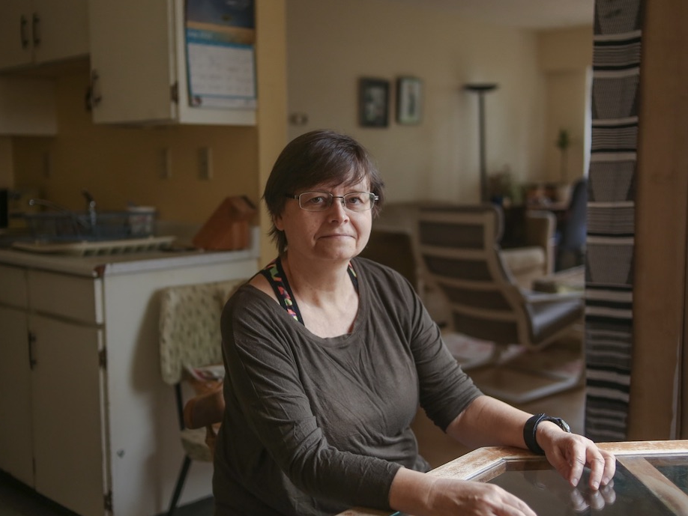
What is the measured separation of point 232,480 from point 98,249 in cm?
135

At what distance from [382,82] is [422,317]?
4.77 m

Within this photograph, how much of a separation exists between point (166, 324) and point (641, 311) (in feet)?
4.48

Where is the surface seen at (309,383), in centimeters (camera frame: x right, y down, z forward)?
(-6, 22, 133)

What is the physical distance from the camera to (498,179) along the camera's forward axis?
7.27 metres

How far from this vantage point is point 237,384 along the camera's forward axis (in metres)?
1.29

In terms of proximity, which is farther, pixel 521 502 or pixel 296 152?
pixel 296 152

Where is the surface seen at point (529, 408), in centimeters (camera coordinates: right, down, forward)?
(91, 74, 370)

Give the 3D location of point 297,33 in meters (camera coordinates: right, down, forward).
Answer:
(-0.34, -1.61, 5.41)

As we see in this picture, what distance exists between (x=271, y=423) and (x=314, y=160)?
469 mm

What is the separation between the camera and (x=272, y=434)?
1.24 metres

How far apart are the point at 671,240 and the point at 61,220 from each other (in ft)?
6.45

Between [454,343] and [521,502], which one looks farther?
[454,343]

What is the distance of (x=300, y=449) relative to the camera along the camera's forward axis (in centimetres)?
122

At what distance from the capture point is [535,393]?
3.73 metres

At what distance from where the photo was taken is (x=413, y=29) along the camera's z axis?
250 inches

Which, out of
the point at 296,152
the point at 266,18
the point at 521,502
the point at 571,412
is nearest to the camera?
the point at 521,502

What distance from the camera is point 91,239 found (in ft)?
8.52

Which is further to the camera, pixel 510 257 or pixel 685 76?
pixel 510 257

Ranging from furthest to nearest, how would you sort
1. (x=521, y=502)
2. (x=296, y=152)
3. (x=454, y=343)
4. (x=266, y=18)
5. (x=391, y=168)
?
(x=391, y=168) > (x=454, y=343) > (x=266, y=18) > (x=296, y=152) > (x=521, y=502)

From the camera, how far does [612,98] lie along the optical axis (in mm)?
1914

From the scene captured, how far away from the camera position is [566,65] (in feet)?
24.9

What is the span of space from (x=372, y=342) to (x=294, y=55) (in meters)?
4.27
